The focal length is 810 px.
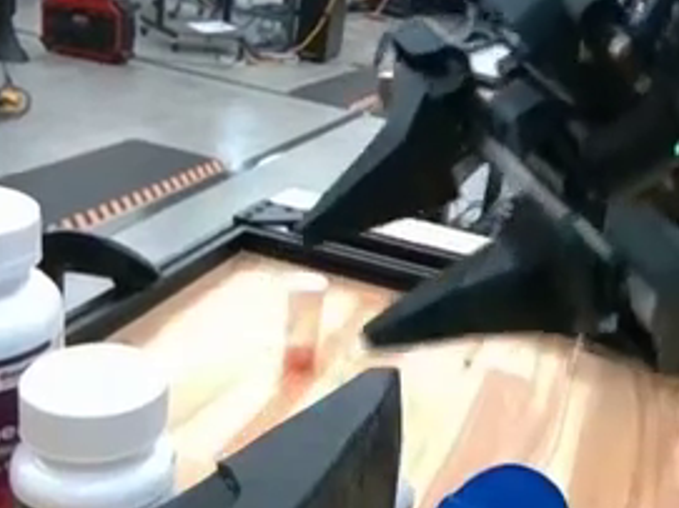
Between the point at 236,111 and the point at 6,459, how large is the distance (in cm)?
415.2

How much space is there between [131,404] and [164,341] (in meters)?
0.311

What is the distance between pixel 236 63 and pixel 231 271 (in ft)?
15.901

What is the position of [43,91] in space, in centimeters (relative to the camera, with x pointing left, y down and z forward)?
(137.0, -77.6, 423.7)

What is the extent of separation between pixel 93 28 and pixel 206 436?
477.7 cm

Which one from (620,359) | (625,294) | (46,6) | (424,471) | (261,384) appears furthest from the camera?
(46,6)

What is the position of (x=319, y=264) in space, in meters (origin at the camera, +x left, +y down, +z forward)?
(0.014, 0.009, 0.714)

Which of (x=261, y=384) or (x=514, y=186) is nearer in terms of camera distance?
(x=514, y=186)

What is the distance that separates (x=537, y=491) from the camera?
0.240 meters

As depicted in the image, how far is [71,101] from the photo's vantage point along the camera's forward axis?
415.8cm

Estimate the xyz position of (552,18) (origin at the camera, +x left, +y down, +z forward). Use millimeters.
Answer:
(-67, -75, 251)

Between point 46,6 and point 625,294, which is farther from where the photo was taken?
point 46,6

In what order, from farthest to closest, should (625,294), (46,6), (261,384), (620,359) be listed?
(46,6) → (620,359) → (261,384) → (625,294)

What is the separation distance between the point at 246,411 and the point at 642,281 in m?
0.299

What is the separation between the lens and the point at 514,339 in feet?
2.044

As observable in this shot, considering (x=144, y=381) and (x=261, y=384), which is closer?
(x=144, y=381)

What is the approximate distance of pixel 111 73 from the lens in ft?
15.517

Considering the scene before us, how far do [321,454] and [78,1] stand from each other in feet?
16.944

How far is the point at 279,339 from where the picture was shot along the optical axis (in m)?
0.584

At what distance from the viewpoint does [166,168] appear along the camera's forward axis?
3421 mm

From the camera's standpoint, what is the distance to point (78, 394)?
266 mm

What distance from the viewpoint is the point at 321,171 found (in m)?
3.584

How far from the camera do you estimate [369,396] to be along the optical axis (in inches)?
3.77
